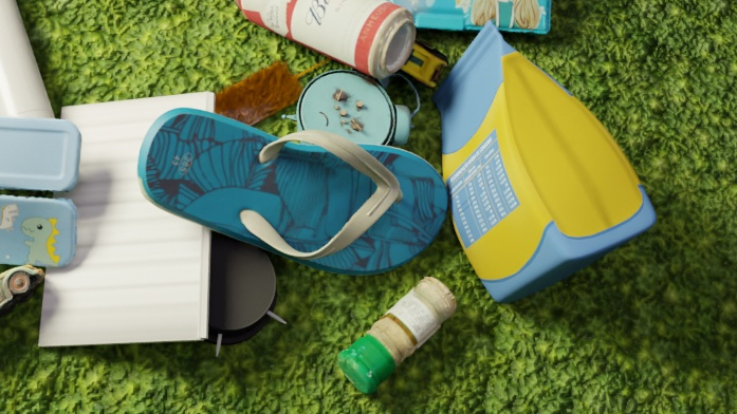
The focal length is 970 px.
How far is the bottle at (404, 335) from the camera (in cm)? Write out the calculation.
Endpoints: (349, 379), (446, 287)
Physical span ~ 11.4 cm
Apparent span = sqrt((446 - 349)**2 + (379 - 287)**2) = 134 px
Distance from the camera = focal length * physical span / apparent span = 970 * 11.4 / 134 = 82.5 cm
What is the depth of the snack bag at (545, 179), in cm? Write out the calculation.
Endpoints: (481, 29), (611, 249)
Physical span ~ 22.0 cm
Apparent span = sqrt((611 - 481)**2 + (249 - 29)**2) = 256 px
Distance from the camera = focal length * physical span / apparent span = 970 * 22.0 / 256 = 83.4 cm
